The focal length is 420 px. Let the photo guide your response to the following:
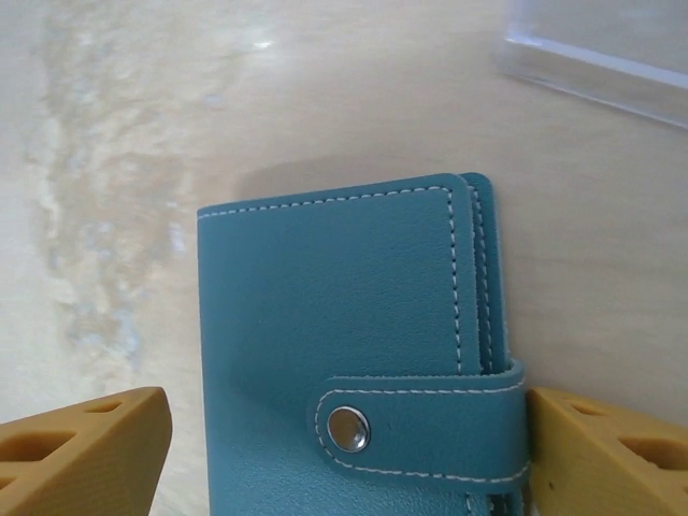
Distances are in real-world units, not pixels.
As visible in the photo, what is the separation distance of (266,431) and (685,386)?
0.09 m

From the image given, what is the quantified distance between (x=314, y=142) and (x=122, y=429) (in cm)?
8.2

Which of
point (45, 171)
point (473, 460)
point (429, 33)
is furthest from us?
point (45, 171)

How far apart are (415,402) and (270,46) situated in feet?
0.35

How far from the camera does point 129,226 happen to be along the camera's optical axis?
15.3cm

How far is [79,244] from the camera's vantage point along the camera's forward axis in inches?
6.56

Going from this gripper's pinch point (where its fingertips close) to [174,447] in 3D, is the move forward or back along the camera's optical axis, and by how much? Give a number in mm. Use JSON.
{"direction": "forward", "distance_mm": 50}

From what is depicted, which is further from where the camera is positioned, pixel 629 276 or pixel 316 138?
pixel 316 138

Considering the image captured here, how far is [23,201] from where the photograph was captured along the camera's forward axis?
0.603ft

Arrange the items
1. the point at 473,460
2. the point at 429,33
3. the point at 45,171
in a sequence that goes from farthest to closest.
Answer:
the point at 45,171 > the point at 429,33 > the point at 473,460

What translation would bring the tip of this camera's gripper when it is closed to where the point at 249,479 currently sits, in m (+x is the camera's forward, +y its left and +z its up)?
(0.008, 0.023, -0.020)

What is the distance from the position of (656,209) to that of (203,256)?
102 mm

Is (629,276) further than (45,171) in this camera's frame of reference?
No

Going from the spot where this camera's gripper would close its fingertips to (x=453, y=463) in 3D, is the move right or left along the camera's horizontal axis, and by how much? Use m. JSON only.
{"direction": "right", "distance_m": 0.020}

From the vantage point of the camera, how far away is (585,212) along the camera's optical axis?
8.9 centimetres

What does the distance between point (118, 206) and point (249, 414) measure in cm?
9.8

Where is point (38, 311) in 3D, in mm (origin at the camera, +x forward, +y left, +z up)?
(179, 130, -24)

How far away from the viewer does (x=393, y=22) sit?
0.352 ft

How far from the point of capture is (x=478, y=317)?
0.280ft

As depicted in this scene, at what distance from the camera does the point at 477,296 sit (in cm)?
8.6

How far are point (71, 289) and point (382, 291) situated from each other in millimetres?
142

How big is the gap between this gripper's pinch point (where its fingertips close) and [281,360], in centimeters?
1.8

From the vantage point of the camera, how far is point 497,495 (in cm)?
8.0

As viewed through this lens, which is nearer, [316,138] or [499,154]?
[499,154]

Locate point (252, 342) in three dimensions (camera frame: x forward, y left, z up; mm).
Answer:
(101, 21, -21)

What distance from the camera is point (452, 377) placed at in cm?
8.1

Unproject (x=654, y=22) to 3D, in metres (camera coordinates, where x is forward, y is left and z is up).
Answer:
(0.083, -0.062, 0.046)
